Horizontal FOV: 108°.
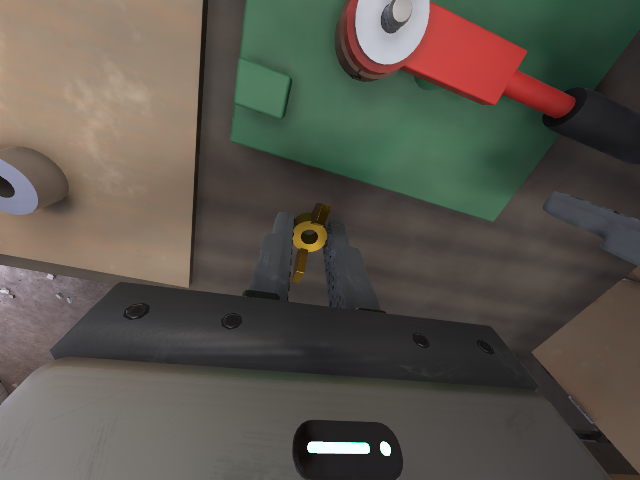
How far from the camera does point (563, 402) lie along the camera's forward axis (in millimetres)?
985

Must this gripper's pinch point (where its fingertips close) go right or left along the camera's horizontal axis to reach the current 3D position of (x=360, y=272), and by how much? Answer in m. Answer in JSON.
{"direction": "right", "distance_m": 0.026}

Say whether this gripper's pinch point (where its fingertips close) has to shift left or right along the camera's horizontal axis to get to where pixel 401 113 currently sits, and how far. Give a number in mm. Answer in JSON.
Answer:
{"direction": "right", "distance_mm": 65}

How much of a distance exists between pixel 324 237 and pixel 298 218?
20 mm

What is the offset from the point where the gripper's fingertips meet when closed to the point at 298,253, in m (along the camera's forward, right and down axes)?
(-0.002, -0.007, 0.015)

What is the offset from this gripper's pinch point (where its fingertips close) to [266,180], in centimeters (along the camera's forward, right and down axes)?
(5.4, -4.0, -4.6)

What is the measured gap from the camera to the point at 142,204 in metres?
0.203

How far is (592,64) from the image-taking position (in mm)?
158

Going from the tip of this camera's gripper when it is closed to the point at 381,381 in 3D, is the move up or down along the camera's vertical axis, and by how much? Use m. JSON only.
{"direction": "down", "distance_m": 0.038}

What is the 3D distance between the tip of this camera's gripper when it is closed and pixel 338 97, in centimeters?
9.3

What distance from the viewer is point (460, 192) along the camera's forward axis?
201 mm

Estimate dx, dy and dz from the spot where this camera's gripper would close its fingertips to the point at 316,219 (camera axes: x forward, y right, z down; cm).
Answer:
(-2.8, 0.5, -0.4)

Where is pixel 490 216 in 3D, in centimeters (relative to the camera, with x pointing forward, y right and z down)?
(21.5, 15.6, -2.2)

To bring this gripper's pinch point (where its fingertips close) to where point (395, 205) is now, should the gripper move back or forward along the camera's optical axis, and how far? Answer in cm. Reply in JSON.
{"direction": "forward", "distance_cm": 7.3}

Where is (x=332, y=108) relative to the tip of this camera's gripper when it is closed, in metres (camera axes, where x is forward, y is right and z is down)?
(0.011, 0.016, -0.085)

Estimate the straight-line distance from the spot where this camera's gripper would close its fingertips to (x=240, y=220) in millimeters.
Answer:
101

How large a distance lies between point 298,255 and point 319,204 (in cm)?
3.8

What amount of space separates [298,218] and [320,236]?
0.018 meters

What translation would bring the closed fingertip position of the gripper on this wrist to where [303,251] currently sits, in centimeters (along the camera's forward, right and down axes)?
(-0.5, -0.3, 1.4)

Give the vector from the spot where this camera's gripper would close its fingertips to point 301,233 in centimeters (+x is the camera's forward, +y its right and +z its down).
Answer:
(-1.0, -0.4, 0.2)
